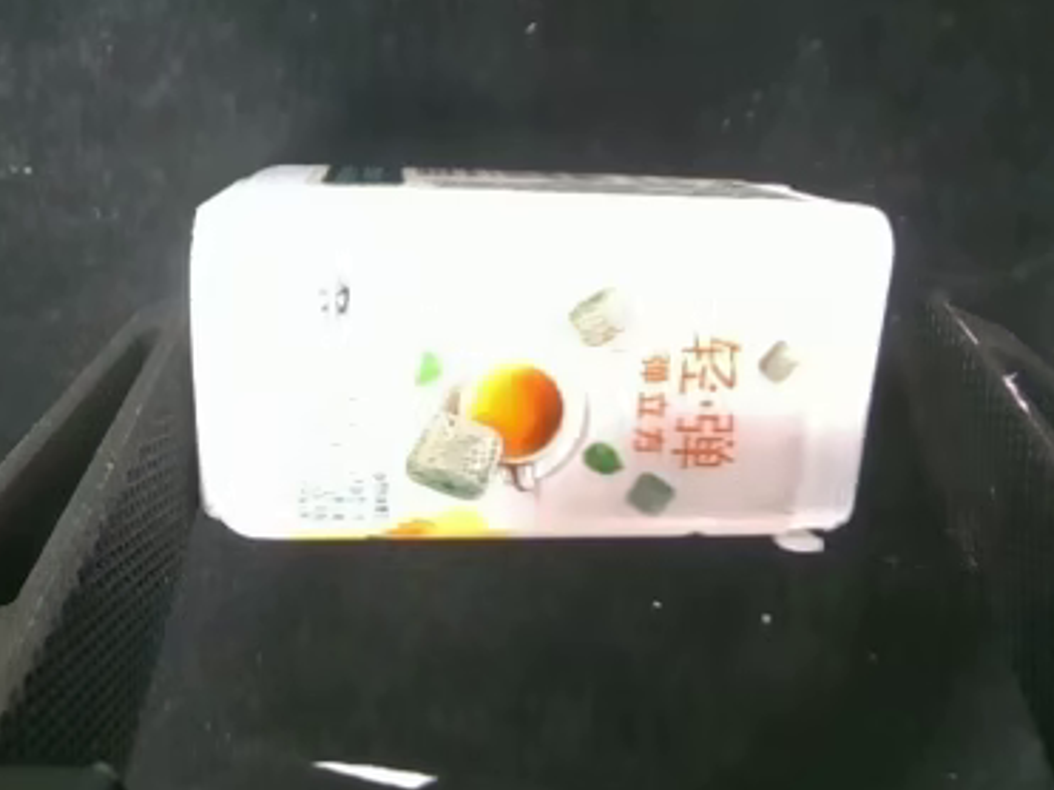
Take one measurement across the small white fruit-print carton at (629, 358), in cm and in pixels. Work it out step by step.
Physical size: about 7.8 cm
Edges: (195, 350), (876, 364)
Size in the image = sqrt((876 - 195)^2 + (364 - 350)^2) = 681 px
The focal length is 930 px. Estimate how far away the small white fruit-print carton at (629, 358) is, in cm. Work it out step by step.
Distance = focal length * physical size / size in the image = 930 * 7.8 / 681 = 10.7 cm
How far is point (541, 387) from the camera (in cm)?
10.4
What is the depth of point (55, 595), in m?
0.08
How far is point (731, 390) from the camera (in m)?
0.11
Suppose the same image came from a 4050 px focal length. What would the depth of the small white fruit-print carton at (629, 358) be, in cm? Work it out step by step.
Distance = focal length * physical size / size in the image = 4050 * 7.8 / 681 = 46.4 cm
